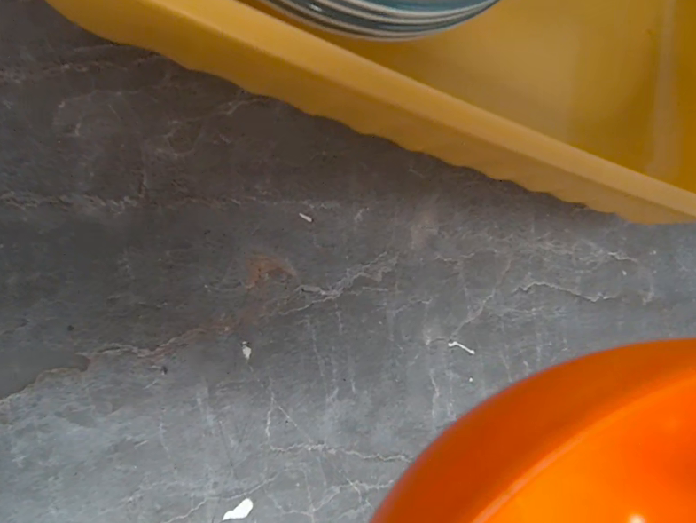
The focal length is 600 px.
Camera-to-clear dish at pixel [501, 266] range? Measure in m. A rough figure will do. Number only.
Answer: Not in the image
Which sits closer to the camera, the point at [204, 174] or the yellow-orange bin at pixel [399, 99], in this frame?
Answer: yellow-orange bin at pixel [399, 99]
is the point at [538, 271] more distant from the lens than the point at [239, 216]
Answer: Yes
